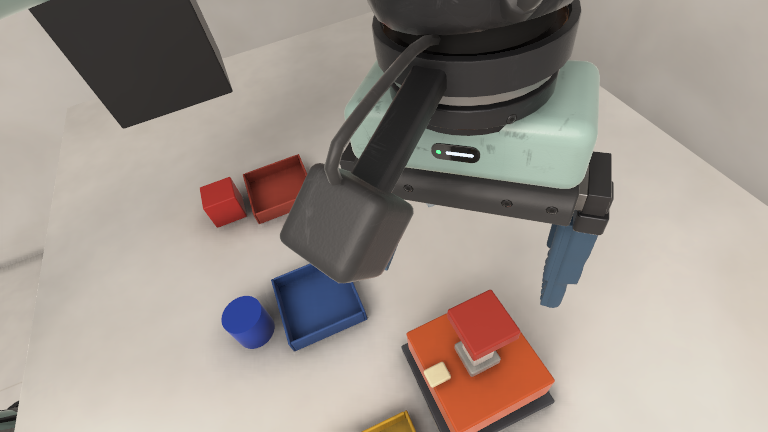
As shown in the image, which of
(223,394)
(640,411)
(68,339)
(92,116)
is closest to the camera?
(640,411)

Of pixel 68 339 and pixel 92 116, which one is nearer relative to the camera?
pixel 68 339

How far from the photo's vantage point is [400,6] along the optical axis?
0.113 meters

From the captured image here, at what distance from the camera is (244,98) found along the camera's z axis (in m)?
0.773

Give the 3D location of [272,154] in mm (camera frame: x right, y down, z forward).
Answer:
(-183, -101, 664)

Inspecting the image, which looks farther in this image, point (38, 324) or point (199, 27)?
point (38, 324)

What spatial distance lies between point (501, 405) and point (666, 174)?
0.413m

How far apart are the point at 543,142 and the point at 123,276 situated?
0.584m

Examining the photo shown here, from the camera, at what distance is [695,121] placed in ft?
3.009

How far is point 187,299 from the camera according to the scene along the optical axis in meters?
0.512

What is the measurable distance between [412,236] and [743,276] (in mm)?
372

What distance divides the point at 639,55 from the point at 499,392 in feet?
3.249

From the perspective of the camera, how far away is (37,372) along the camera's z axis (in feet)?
1.557

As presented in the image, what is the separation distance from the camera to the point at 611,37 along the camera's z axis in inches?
41.04

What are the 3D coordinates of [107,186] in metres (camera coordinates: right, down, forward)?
(-0.452, -0.048, 0.662)

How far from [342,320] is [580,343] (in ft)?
0.831

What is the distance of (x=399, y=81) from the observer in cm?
13.5

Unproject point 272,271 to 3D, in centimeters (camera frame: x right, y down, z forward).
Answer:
(-14.4, 7.2, 52.4)

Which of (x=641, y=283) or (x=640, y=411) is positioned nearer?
(x=640, y=411)

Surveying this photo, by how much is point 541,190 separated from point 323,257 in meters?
0.099

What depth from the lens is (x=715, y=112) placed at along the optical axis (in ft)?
2.848

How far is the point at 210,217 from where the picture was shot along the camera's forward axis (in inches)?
22.04

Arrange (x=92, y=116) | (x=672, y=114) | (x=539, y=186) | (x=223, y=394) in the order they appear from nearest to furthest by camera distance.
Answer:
1. (x=539, y=186)
2. (x=223, y=394)
3. (x=92, y=116)
4. (x=672, y=114)
